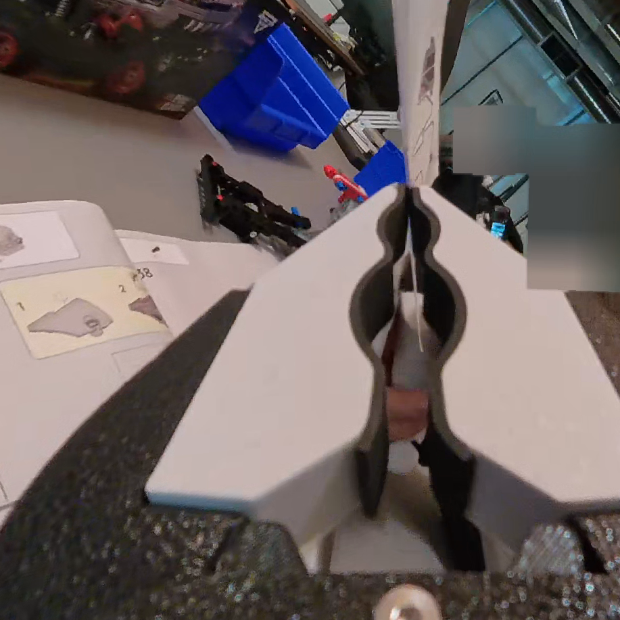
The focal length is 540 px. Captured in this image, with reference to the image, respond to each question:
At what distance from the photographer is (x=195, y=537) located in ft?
0.221

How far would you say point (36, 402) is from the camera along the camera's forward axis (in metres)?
0.223

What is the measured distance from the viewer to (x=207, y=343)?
9.2 cm

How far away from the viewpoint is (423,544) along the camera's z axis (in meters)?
0.373

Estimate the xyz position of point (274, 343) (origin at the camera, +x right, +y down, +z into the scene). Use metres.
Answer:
(-0.004, 0.005, 0.089)

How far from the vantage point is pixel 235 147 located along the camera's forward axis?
0.586 m

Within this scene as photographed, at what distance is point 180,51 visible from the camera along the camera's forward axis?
0.419 meters

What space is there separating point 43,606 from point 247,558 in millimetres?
20

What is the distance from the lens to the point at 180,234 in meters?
0.386

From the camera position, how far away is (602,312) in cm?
8.6

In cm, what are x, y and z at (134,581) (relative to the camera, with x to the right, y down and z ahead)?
(-1.7, 2.7, 6.5)

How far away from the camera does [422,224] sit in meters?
0.118

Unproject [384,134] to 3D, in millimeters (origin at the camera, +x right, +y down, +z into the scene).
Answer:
(273, -622, 1831)
